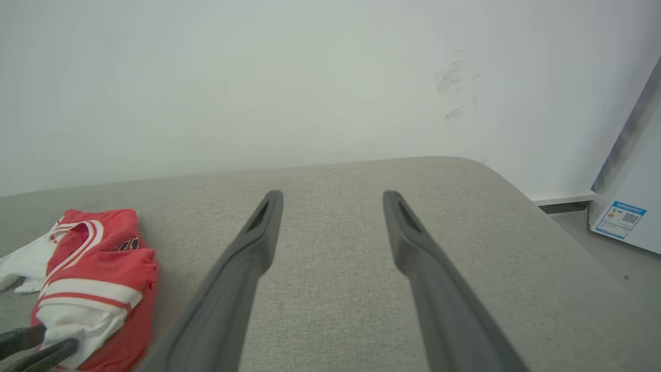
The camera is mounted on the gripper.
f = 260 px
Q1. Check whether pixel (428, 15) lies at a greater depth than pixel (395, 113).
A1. nope

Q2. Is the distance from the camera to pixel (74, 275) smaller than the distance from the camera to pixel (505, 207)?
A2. yep

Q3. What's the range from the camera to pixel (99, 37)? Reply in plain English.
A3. Depth: 51.0 cm.

